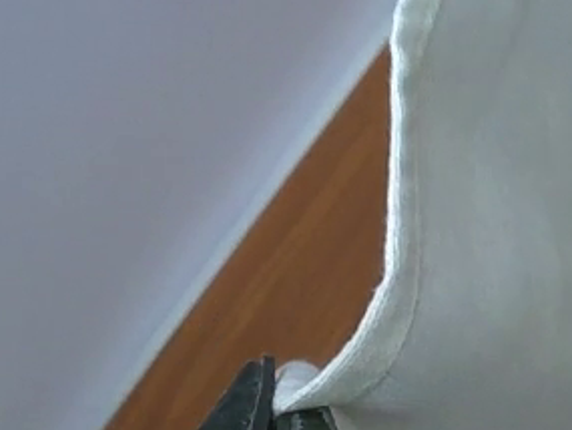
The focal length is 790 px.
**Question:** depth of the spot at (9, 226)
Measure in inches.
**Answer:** approximately 23.2 inches

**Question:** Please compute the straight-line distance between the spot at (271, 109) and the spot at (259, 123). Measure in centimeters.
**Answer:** approximately 1.6 centimeters

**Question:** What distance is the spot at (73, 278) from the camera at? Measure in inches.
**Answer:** approximately 25.3 inches

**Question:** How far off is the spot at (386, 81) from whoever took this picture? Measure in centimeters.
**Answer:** approximately 68.1 centimeters

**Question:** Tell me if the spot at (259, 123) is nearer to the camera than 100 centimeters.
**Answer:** yes

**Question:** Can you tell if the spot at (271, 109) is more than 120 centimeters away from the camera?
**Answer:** no

